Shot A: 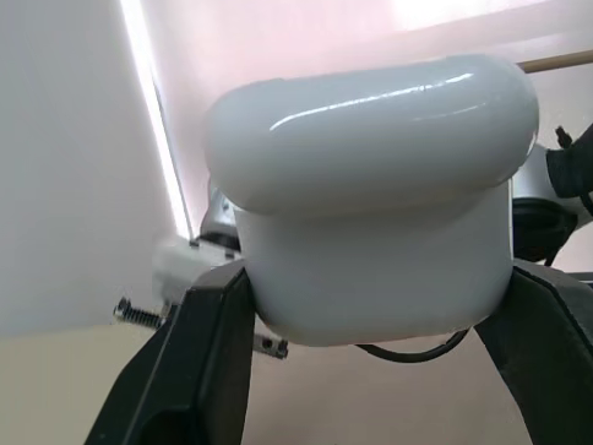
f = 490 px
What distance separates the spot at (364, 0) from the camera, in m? 0.987 meters
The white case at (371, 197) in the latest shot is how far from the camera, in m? 0.073 meters
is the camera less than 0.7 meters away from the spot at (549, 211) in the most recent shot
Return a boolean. true
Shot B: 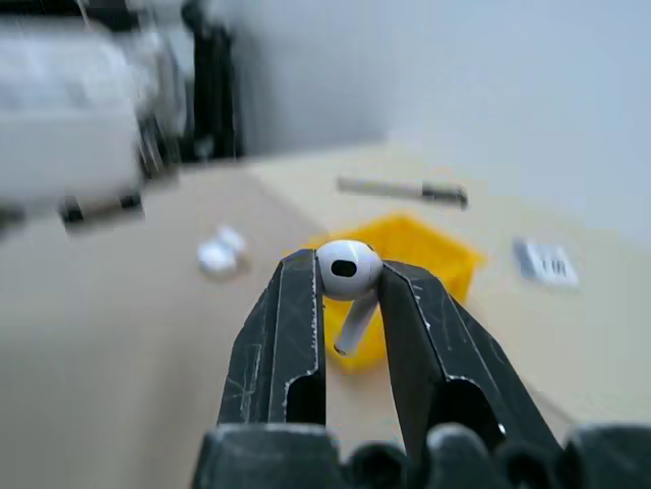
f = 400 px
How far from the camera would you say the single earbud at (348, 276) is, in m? 0.094 meters
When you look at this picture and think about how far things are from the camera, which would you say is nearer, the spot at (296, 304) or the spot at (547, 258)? the spot at (296, 304)
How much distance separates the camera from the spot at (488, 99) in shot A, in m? 0.067 meters
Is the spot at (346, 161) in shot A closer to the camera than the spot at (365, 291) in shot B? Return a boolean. true
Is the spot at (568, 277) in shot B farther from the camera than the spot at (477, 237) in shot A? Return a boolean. true
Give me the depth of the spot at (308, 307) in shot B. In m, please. 0.068 meters
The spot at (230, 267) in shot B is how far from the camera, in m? 0.456 meters
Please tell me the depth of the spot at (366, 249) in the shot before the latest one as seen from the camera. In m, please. 0.082 meters
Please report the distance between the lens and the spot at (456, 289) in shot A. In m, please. 0.084 meters
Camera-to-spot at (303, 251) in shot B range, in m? 0.094 meters
